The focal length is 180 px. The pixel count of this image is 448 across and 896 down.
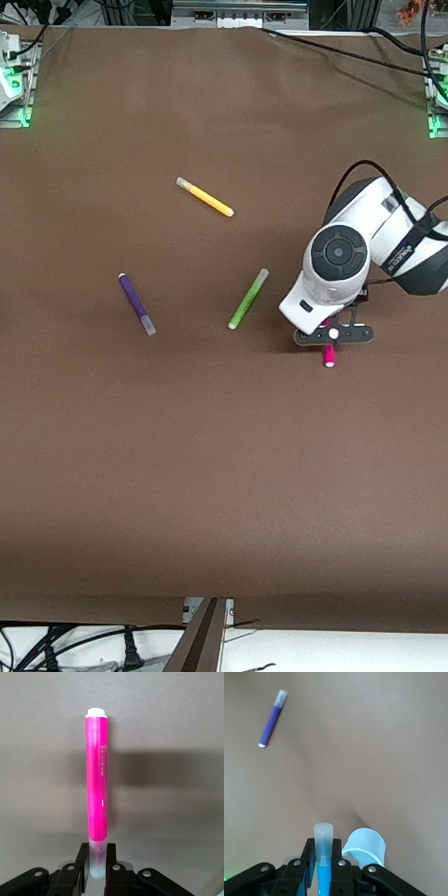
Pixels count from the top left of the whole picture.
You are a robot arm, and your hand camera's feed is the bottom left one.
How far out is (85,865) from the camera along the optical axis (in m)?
0.131

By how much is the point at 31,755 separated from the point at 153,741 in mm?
105

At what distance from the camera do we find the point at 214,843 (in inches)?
6.44

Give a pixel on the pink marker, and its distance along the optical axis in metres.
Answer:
[97,774], 0.125 metres

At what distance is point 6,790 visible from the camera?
0.558 ft

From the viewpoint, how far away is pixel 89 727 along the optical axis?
0.393ft

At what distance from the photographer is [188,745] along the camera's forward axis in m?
0.141

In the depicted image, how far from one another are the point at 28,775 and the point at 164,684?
0.135 meters

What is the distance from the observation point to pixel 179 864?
0.570 ft

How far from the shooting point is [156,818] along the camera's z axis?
16.2cm

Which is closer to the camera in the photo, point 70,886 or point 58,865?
point 70,886

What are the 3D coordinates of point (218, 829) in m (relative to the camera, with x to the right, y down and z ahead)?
(0.094, 0.040, 0.159)

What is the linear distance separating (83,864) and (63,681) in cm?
13.6

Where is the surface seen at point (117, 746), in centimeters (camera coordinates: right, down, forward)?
(0.4, -3.1, 14.7)

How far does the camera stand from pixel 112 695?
0.136 m

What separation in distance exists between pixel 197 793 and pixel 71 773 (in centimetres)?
10.9

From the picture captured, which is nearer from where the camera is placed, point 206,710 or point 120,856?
point 206,710
